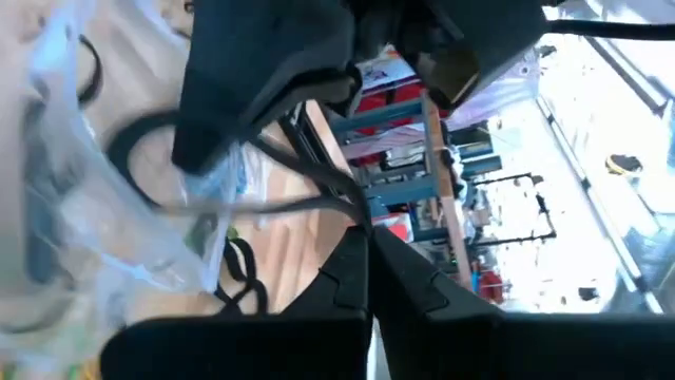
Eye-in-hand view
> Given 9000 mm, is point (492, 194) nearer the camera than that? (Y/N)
Y
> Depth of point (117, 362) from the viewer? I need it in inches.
1.4 in
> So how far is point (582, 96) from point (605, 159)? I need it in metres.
0.750 m
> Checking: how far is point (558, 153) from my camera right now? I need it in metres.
3.990 m
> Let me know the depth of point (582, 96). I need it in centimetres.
379.8 cm
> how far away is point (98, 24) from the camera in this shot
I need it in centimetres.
27.5 cm
